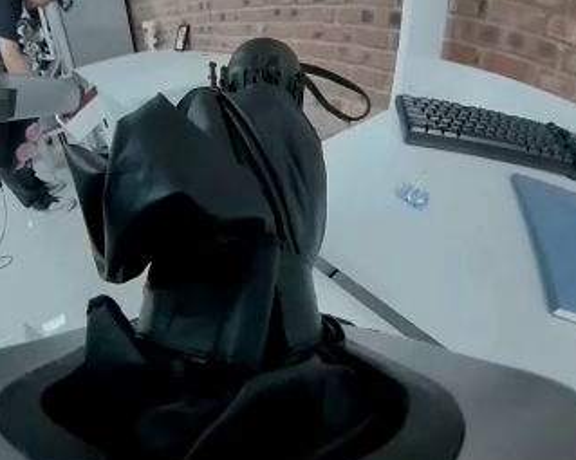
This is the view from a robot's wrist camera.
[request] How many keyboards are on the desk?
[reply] There is one keyboard on the desk.
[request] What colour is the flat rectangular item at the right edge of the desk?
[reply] The flat rectangular item is blue.
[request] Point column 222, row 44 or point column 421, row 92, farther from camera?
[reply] Point column 222, row 44
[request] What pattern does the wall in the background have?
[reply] A brick pattern
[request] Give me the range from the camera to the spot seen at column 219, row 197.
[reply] 3.0 in
